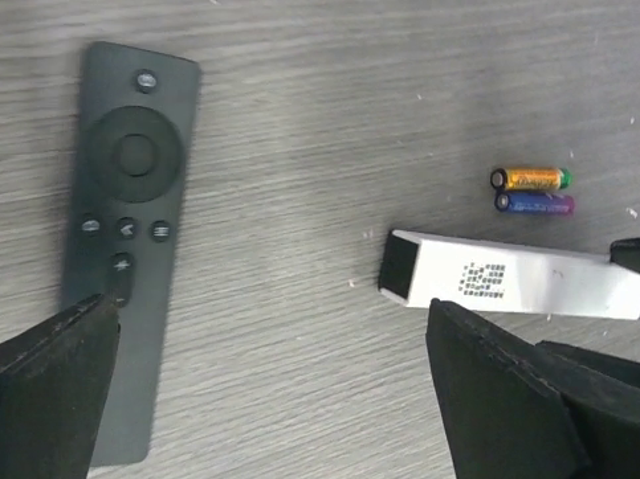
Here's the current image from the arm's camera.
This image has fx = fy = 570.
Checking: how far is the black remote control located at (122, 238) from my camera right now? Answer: 19.0 cm
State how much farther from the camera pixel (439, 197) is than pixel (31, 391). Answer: 17.1 cm
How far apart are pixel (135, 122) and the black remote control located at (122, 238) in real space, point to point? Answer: 3.9 cm
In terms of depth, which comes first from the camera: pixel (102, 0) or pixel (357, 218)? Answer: pixel (102, 0)
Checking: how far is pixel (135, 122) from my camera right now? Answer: 18.5 cm
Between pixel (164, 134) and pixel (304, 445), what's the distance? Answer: 15.4 cm
